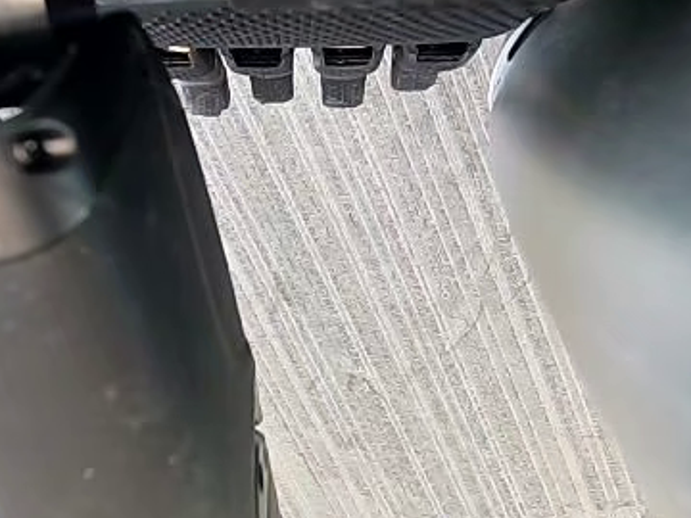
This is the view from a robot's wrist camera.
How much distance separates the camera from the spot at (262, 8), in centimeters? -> It's roughly 6.7 centimeters from the lens.
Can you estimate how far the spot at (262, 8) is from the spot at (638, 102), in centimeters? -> Roughly 5.6 centimeters.
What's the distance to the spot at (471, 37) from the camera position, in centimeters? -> That's 8.7 centimeters.
